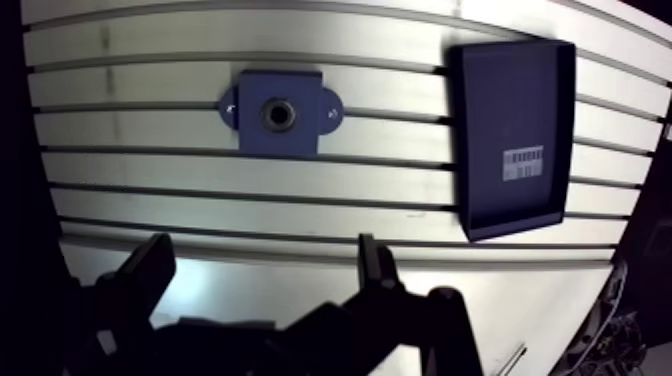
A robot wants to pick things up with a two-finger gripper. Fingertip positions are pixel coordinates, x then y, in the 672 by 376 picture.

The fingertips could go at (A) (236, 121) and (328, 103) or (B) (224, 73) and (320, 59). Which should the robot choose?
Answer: A

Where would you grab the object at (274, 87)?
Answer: [[235, 107], [329, 110]]

